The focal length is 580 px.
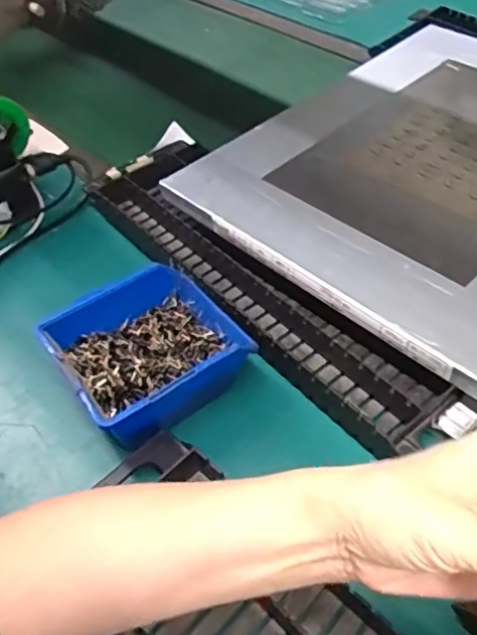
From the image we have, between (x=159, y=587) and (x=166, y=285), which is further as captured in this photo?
(x=166, y=285)

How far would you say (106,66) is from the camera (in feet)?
2.991

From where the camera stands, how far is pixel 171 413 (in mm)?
435

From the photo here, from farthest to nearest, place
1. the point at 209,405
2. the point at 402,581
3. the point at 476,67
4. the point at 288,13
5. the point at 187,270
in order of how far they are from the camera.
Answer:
the point at 288,13
the point at 476,67
the point at 187,270
the point at 209,405
the point at 402,581

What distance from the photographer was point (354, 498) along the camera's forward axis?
228 millimetres

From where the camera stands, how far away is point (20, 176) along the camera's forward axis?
0.614m

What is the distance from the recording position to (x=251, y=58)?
0.923 metres

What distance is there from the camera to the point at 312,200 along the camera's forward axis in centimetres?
55.6

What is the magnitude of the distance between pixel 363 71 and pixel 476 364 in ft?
1.434

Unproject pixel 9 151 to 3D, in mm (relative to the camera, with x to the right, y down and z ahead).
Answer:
(-229, -166, 592)

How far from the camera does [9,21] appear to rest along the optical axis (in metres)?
0.855

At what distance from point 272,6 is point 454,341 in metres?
0.815

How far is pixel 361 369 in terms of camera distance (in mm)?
445

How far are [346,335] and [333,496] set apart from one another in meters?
0.277

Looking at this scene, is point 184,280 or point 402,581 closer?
point 402,581

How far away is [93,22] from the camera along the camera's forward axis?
925 mm

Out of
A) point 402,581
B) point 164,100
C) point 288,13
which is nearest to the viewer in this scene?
point 402,581

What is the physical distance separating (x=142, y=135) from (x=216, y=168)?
20.3 centimetres

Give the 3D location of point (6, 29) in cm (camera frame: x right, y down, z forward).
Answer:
(-33.4, -41.5, 85.4)

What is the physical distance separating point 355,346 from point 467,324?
0.314 feet

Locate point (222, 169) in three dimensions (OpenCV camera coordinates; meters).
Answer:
(-0.015, -0.147, 0.583)

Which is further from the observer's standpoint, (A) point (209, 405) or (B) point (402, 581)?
(A) point (209, 405)

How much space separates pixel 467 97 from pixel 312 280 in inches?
13.34
